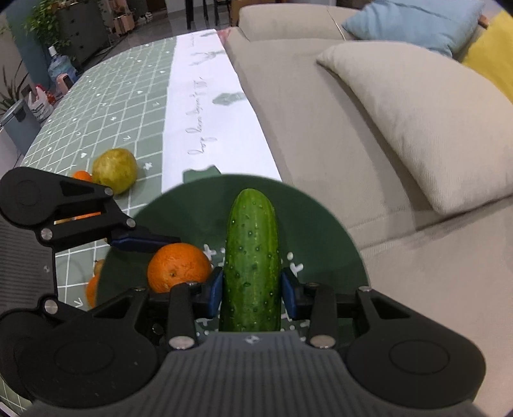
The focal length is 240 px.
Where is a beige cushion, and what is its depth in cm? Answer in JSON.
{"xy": [446, 120], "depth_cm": 21.7}
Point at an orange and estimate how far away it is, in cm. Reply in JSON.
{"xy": [177, 262], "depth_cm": 14.9}
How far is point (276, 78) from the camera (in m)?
0.431
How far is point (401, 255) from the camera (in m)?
0.227
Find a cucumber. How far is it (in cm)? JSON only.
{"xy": [252, 294], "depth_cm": 11.7}
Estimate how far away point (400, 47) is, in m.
0.333
